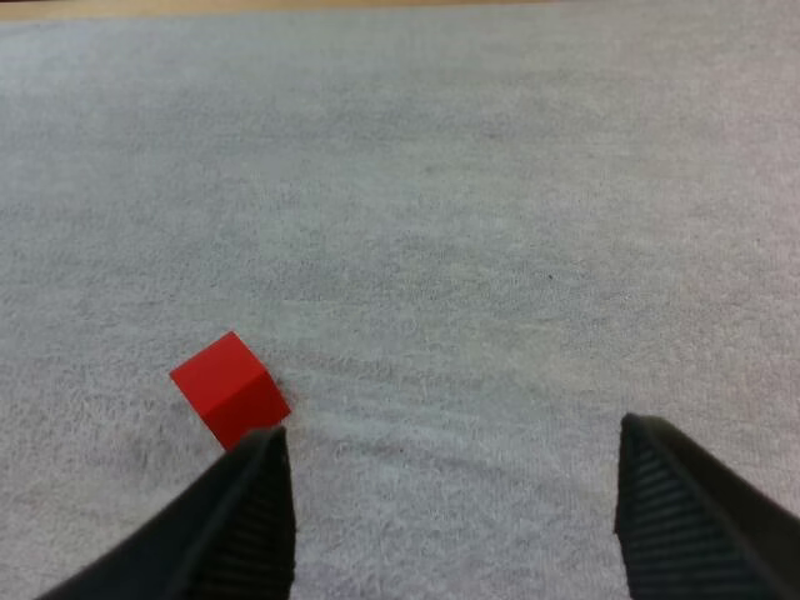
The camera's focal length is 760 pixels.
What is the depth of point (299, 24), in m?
0.717
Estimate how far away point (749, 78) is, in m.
0.547
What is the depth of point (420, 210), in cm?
50.5
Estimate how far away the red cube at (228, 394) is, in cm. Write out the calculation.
Real size ≈ 3.8 cm
Edges: (200, 415), (265, 367)
Apparent size = sqrt((265 - 200)^2 + (415 - 367)^2) = 81 px
Distance = focal length * real size / apparent size = 760 * 3.8 / 81 = 35.7 cm
